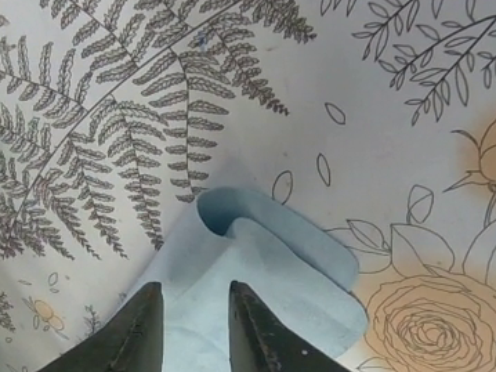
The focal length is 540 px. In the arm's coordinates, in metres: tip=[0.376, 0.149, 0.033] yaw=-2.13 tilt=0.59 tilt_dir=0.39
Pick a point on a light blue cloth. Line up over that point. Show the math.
Light blue cloth: at (238, 235)
Spot straight below the gripper: (225, 261)
Offset right in the picture ≈ 0.004 m
Offset up in the picture ≈ 0.009 m
Picture right, in the arm's axes = (cos(yaw), sin(yaw)) = (cos(-2.13), sin(-2.13)) = (-0.531, -0.848)
Picture up, in the arm's axes = (-sin(yaw), cos(yaw)) = (0.848, -0.531)
Move = offset right × picture right + offset up × picture up = 0.004 × (-0.531, -0.848) + 0.009 × (0.848, -0.531) = (0.006, -0.008) m
Target = tip + move = (0.376, 0.149) + (0.006, -0.008) = (0.382, 0.141) m
Distance to move = √(0.006² + (-0.008)²) = 0.010 m
Lined up to begin with (within 0.02 m)? 0.010 < 0.02, so yes
